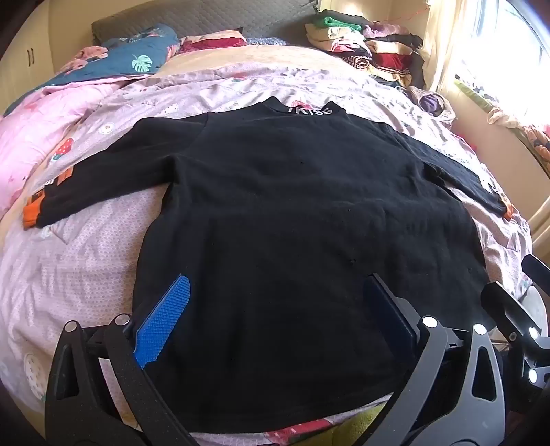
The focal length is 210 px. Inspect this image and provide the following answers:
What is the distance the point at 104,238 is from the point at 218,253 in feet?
0.449

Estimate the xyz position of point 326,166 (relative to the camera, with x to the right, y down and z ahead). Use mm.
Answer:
(68, -67, 262)

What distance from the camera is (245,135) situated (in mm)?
286

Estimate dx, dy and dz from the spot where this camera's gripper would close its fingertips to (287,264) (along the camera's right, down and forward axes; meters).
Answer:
(0.011, 0.003, 0.041)

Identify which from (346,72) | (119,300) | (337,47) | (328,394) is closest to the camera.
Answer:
(328,394)

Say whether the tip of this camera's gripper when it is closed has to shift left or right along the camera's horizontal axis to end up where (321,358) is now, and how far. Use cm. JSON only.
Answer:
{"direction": "right", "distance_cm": 3.6}

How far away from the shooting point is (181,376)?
4.39 inches

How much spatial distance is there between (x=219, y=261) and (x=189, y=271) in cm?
2.6

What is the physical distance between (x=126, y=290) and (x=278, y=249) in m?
0.143

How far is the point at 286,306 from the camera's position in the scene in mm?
153

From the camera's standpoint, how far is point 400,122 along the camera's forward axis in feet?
1.354

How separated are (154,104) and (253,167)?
14.39 inches

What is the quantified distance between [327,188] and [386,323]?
17.6cm

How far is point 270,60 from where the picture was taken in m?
0.807

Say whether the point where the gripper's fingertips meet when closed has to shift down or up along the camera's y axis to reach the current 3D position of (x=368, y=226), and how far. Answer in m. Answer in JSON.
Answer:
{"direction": "up", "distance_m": 0.027}

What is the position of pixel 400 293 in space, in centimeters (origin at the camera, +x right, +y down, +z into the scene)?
(11.9, 7.1, 16.5)

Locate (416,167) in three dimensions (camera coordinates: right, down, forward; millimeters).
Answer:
(234, -84, 284)

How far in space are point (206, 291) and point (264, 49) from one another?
4.801 feet

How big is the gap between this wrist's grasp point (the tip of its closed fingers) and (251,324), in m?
0.049

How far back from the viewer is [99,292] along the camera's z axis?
138 millimetres

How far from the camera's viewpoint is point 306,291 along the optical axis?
0.527ft

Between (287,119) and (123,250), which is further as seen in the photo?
(287,119)

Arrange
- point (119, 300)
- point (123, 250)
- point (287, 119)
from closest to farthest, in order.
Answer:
point (119, 300)
point (123, 250)
point (287, 119)

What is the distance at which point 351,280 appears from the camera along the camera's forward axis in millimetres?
168

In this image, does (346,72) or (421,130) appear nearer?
(421,130)

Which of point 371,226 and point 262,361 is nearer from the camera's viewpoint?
point 262,361

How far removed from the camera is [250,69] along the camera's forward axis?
51.0cm
